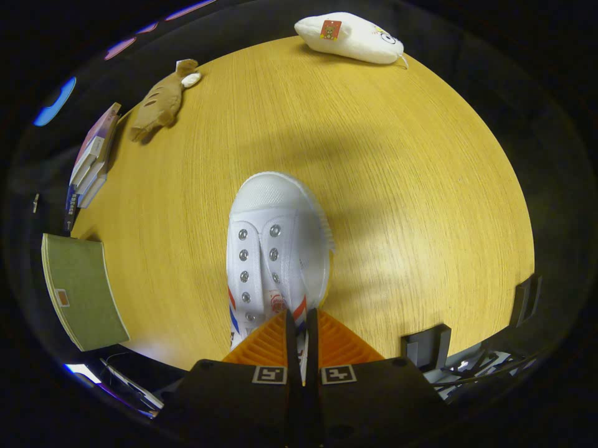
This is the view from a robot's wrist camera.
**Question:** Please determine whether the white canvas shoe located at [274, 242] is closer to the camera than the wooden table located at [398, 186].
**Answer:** Yep

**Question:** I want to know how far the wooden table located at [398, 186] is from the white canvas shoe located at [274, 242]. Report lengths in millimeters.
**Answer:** ~141 mm

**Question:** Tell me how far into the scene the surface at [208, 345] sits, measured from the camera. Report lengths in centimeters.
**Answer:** 21.5 cm from the camera.

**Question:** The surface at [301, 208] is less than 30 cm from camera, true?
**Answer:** Yep

